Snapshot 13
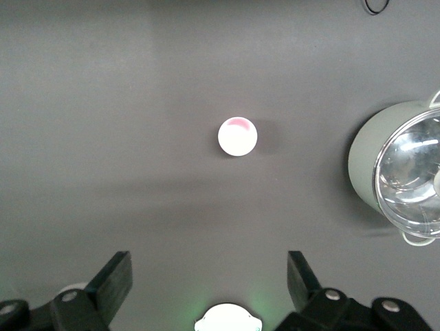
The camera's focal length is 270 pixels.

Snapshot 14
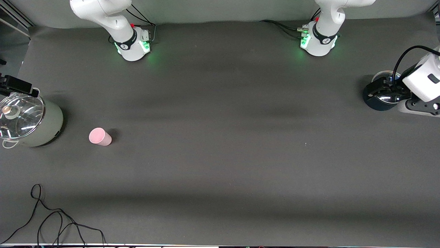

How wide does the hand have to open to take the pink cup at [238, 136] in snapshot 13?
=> 8.0 cm.
